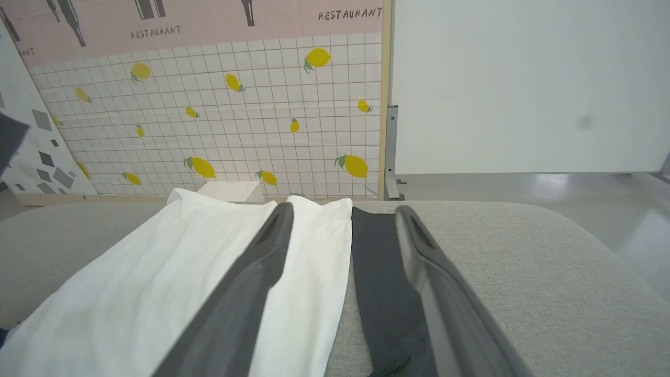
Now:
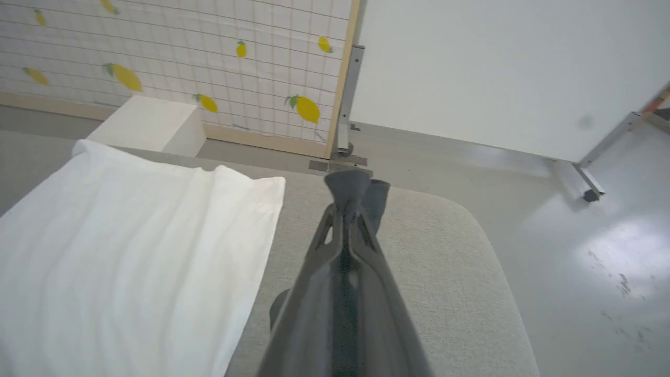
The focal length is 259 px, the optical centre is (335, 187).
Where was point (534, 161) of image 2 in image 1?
[610, 182]
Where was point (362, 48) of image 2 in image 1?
[396, 107]
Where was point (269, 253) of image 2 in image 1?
[350, 258]
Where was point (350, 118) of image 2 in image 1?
[396, 172]
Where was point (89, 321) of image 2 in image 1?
[181, 328]
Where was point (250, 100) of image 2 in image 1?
[304, 168]
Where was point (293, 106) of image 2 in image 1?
[342, 165]
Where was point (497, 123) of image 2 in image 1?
[551, 148]
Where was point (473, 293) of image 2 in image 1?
[599, 281]
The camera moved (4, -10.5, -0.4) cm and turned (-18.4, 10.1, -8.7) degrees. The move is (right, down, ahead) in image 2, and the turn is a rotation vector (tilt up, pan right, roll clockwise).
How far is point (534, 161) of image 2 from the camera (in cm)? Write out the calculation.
Match in image 1: (610, 182)
Lens distortion: too large to triangulate
Estimated depth ~ 125.7 cm
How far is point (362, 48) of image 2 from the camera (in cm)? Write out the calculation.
Match in image 1: (396, 107)
Lens distortion: small
With the camera's turn undone = (396, 107) rotated by (18.4, -10.1, 8.7) degrees = (375, 16)
Shift in y = 16 - 48 = -32 px
Pixels from centre = 16 - 187 = -171 px
Depth = (focal length * move down - pixels from centre * move ahead) / shift = (259 * (-10.5) - (-171) * (-0.4)) / (-32) = (-2719.5 - 68.4) / (-32) = -2787.9 / (-32) = 87.1 cm
